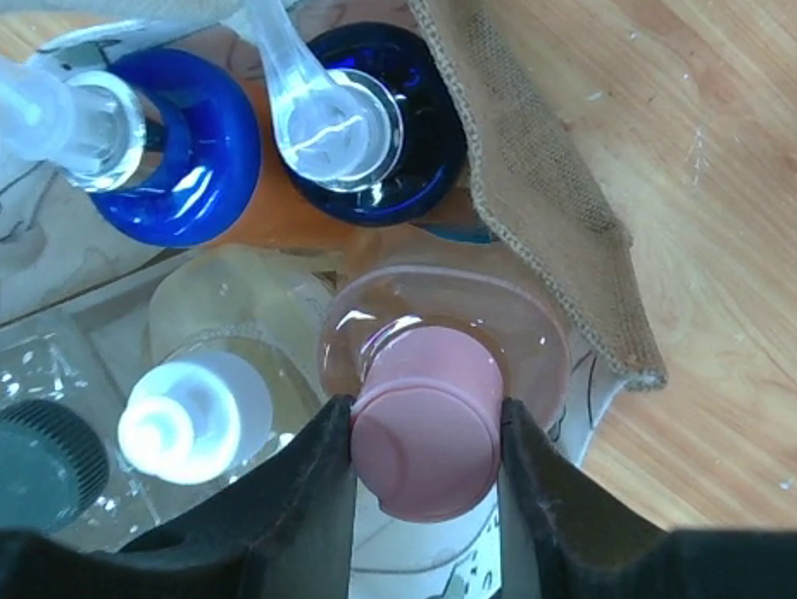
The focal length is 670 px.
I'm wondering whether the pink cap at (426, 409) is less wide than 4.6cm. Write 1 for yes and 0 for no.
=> 1
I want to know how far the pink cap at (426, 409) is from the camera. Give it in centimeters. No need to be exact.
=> Approximately 12cm.
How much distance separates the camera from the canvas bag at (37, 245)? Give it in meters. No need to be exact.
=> Approximately 0.21m.
